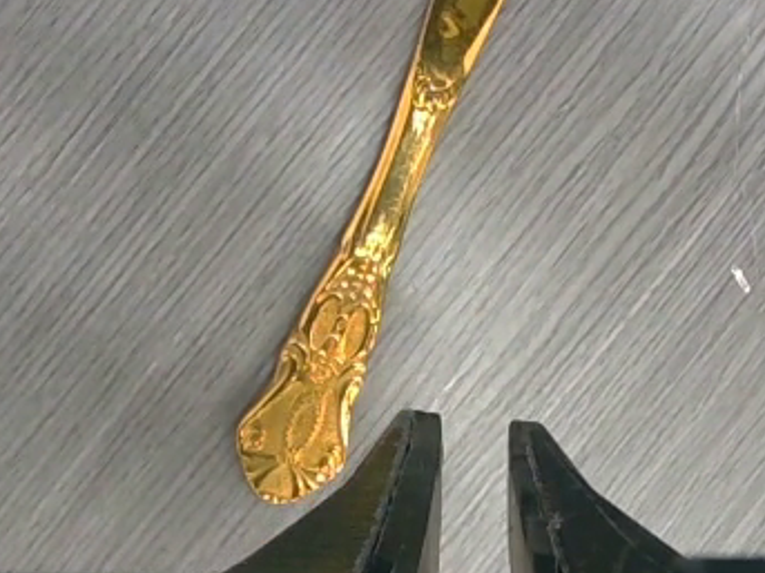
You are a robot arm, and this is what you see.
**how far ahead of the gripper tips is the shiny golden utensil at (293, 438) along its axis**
Estimated 3.1 cm.

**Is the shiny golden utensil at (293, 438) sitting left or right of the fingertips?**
Hmm, left.

